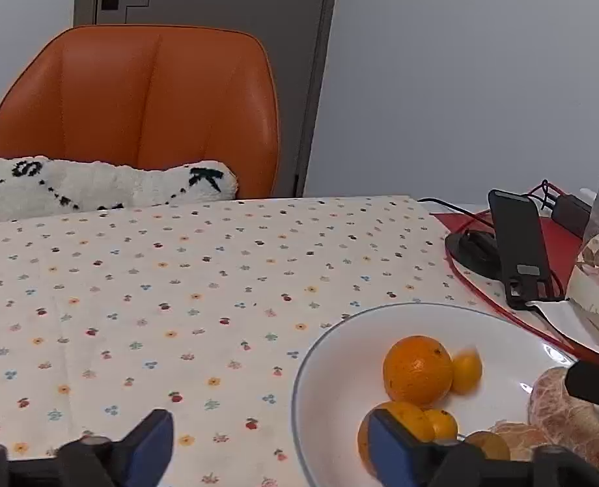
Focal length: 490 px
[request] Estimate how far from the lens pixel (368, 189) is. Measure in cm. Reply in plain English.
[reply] Pixel (368, 189) appears at a camera distance of 151.4 cm.
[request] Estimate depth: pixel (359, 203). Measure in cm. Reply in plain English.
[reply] The camera's distance to pixel (359, 203) comes out to 52.9 cm.
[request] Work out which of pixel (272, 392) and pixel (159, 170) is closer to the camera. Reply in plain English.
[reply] Between pixel (272, 392) and pixel (159, 170), the one that comes first in depth is pixel (272, 392).
